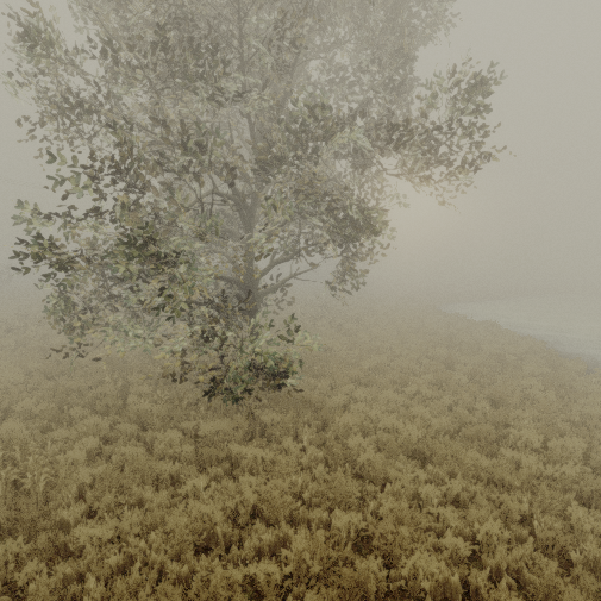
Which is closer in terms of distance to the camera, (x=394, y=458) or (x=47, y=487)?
(x=47, y=487)

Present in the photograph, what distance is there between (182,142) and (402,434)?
759cm

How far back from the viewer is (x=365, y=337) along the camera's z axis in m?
18.4

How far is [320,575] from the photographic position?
5.00m

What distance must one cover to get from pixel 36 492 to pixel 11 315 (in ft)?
67.5

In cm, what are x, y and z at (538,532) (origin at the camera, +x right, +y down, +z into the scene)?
(354, 345, 546)

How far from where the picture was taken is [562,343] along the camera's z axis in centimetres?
2129

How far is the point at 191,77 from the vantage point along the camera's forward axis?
7027mm

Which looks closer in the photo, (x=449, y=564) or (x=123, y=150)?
(x=449, y=564)

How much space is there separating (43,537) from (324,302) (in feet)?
86.1

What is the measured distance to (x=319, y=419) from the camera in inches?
372

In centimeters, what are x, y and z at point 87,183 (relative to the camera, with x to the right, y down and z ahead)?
(-336, -184, 622)

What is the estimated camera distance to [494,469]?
701 centimetres

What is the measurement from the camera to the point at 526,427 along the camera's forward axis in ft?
29.8

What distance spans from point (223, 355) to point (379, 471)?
3.99 meters

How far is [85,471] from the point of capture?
7.07 metres

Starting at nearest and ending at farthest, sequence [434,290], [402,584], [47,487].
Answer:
[402,584] < [47,487] < [434,290]

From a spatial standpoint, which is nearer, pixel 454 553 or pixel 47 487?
pixel 454 553

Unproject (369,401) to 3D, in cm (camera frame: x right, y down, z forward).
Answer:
(208, 304, 1124)

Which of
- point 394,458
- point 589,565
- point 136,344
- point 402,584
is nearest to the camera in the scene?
point 402,584

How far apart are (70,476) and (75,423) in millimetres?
3011

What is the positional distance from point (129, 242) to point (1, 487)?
444cm

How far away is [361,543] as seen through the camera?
5793 millimetres
